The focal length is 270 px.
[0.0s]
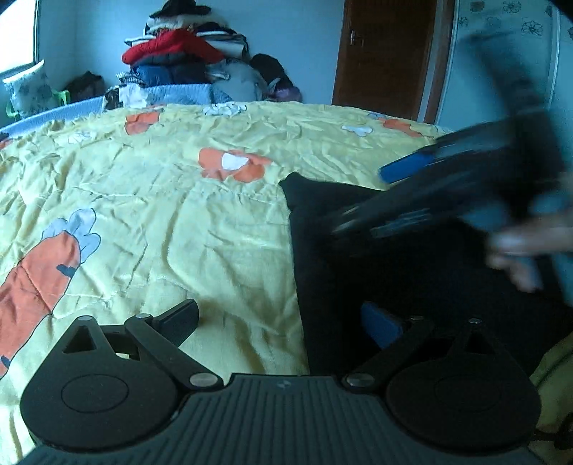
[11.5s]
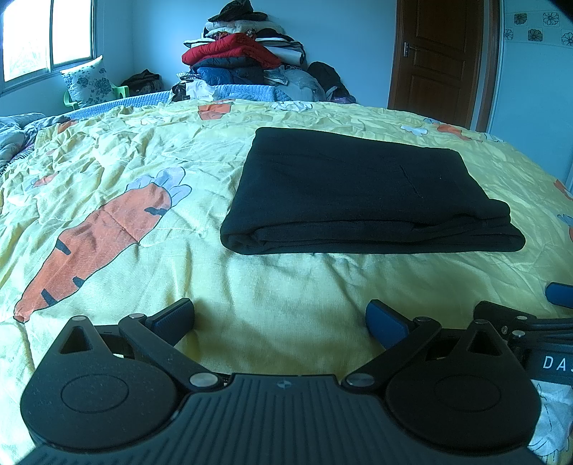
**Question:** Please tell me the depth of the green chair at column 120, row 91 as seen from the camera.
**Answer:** 171.0 cm

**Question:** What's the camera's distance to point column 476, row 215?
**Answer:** 19.2 cm

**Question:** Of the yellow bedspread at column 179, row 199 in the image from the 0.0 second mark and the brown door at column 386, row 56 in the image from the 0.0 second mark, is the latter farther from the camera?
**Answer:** yes

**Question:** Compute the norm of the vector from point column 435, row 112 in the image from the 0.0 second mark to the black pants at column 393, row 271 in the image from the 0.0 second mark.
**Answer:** 159.0 cm

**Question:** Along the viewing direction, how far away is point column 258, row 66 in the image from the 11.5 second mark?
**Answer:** 162.2 cm

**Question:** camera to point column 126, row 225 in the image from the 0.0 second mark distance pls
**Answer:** 21.3 cm

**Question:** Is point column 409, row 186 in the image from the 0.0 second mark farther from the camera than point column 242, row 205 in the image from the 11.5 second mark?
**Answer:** no

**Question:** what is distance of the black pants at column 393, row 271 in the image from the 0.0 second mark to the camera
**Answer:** 17.5 cm

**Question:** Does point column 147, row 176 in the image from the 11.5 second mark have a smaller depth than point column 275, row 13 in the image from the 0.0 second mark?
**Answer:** yes

